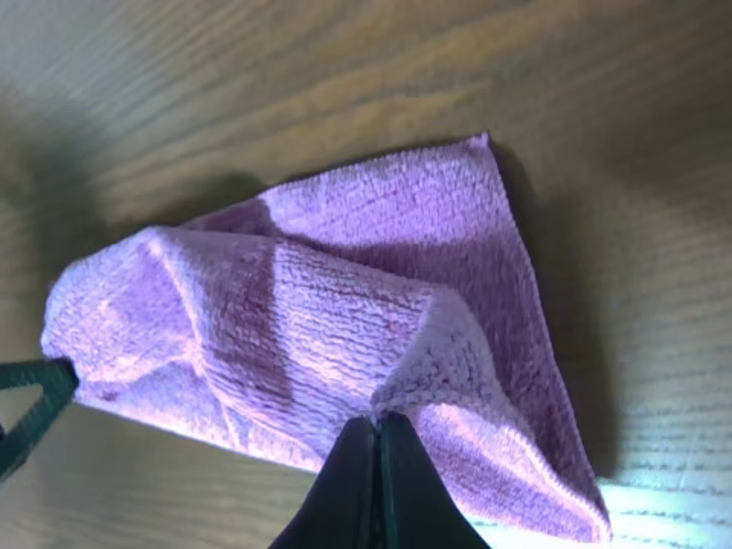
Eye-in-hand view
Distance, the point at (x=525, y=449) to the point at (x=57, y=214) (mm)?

It's about 326 millimeters.

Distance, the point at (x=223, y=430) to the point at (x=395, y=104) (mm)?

It's about 165 millimeters.

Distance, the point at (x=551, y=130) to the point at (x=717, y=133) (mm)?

It's about 46 millimeters.

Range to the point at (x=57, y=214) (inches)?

Maybe 13.0 inches.

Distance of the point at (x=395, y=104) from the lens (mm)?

The camera is 191 millimeters from the point at (x=395, y=104).

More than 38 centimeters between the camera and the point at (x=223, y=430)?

no

